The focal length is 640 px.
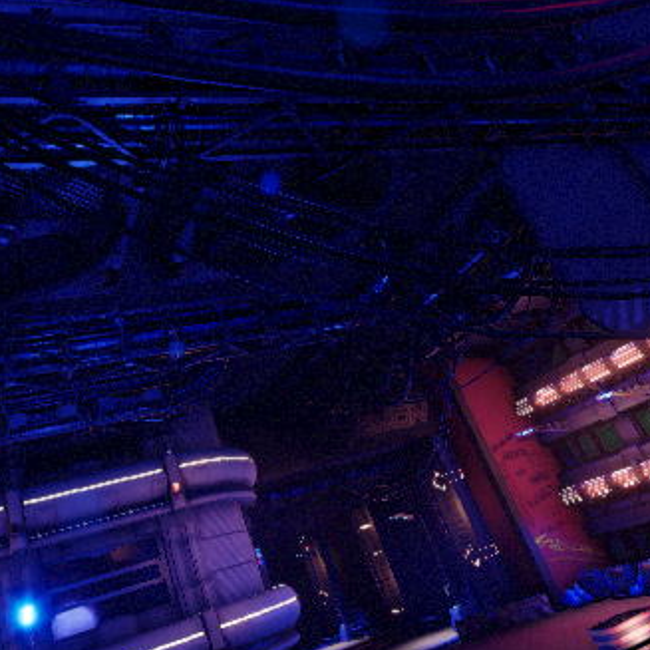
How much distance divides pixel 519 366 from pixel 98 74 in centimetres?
3437

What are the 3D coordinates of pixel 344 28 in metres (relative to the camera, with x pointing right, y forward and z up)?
(0.07, 2.57, 1.22)

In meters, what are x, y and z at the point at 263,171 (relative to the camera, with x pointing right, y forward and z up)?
(-1.32, 12.68, 3.14)

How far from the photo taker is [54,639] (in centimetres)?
1768

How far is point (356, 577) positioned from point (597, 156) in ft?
125

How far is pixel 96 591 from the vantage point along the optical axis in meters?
18.7

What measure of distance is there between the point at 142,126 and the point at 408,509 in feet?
121

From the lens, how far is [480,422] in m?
35.6

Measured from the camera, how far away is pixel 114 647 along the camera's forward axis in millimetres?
17359

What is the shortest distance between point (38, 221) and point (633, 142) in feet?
34.3

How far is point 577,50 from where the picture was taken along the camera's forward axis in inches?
413

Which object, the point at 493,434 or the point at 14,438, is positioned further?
the point at 493,434

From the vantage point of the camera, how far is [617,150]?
48.3ft

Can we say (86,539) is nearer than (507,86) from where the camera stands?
No

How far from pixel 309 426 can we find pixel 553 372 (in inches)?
512

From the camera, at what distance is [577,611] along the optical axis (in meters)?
31.1

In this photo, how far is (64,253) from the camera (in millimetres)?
12177

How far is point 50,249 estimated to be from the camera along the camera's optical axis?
11851 mm

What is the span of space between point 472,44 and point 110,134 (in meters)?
5.55

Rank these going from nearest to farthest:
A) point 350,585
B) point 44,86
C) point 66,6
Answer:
point 44,86
point 66,6
point 350,585

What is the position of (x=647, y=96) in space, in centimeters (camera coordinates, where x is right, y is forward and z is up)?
(475, 1041, 353)

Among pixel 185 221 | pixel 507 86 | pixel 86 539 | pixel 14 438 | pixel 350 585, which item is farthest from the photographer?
pixel 350 585
